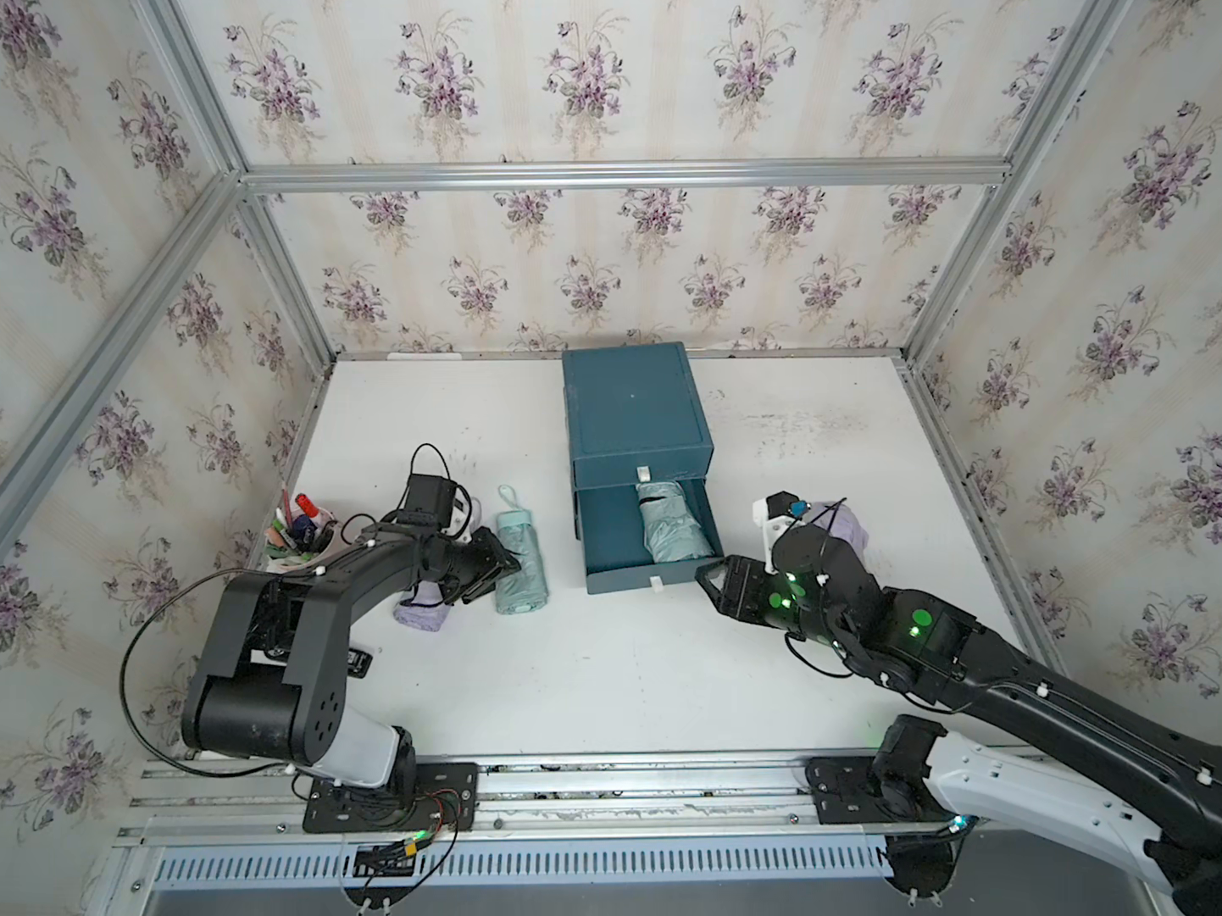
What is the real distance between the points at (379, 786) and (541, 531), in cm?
42.3
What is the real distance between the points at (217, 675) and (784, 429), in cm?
92.1
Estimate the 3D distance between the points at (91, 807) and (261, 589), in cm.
48.9
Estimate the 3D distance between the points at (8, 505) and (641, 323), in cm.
94.7
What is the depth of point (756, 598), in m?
0.660
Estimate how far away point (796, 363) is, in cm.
124.6
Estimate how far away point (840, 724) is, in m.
0.818
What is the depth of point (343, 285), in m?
1.142
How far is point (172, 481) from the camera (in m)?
0.834
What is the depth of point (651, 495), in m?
0.884
